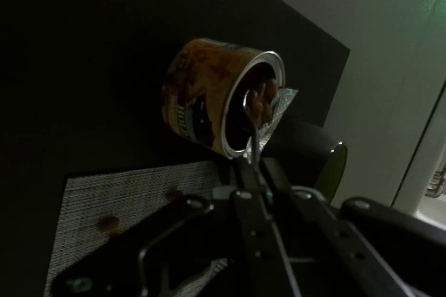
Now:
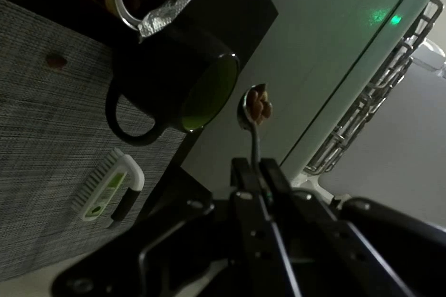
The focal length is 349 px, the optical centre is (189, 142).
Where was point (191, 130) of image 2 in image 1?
hidden
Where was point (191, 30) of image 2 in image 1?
[290, 130]
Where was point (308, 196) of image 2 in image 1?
on the gripper
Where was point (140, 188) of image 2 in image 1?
hidden
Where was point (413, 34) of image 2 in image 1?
out of view
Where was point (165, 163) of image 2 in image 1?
hidden
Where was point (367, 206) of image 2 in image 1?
on the gripper
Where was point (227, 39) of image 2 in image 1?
[309, 98]
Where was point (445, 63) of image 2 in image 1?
out of view
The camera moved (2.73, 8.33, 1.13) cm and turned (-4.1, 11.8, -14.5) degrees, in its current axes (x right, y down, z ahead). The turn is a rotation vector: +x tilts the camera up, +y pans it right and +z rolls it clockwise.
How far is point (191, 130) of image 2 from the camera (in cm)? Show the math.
Match in image 1: hidden, so can't triangulate
Depth by eye ≈ 34.5 cm
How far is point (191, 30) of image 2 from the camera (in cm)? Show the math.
Match in image 1: (290, 130)
Lens distortion: small
With the camera's turn undone = (290, 130) rotated by (4.1, -11.8, 14.5) degrees = (219, 122)
Shift in y = 122 - 30 = 92 px
Pixels from centre = 122 - 142 = -20 px
Depth = (focal length × move down - pixels from centre × move ahead) / shift = (349 × 8.33 - (-20) × 1.13) / 92 = (2907.17 - (-22.6)) / 92 = 2929.77 / 92 = 31.8 cm
